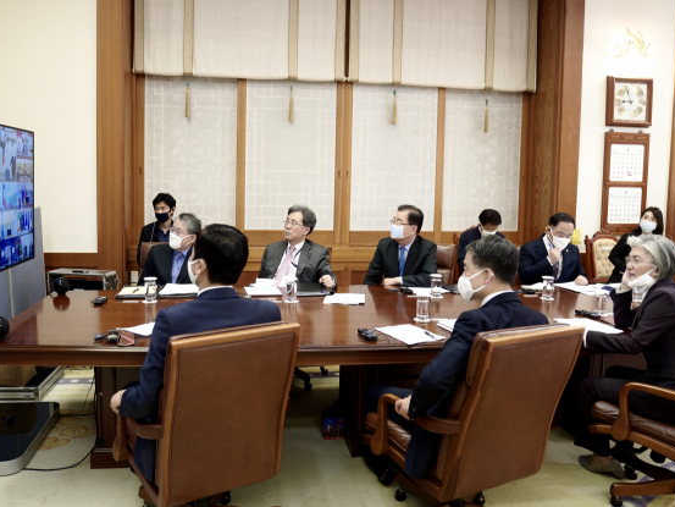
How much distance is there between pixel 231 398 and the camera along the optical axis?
2008 millimetres

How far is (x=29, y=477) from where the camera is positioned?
9.17ft

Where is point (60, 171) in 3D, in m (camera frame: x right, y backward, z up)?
(-2.40, -5.14, 0.71)

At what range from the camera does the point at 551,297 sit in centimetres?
371

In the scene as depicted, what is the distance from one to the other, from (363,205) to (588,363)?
3057 millimetres

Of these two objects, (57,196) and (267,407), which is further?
(57,196)

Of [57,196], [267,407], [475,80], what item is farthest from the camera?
[475,80]

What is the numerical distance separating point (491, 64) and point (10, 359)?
17.1ft

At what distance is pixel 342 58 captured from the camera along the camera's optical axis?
19.0ft

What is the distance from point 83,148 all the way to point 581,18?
4.82 m

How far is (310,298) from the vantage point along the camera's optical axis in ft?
11.8

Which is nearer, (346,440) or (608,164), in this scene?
(346,440)

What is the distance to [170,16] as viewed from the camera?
5488mm

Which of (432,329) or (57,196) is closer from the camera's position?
(432,329)

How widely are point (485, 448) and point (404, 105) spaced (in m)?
4.45

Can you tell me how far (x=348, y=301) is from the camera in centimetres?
349

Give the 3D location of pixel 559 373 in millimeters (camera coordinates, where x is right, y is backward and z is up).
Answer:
(816, -2230, -440)

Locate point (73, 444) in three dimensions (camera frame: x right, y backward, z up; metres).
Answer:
(-1.41, -3.17, -1.02)

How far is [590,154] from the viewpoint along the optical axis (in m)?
6.10

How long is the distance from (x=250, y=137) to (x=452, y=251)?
7.68 feet

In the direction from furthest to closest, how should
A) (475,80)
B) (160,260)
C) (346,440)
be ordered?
(475,80)
(160,260)
(346,440)

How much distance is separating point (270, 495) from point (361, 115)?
4.12 m

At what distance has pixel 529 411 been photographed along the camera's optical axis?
224 centimetres
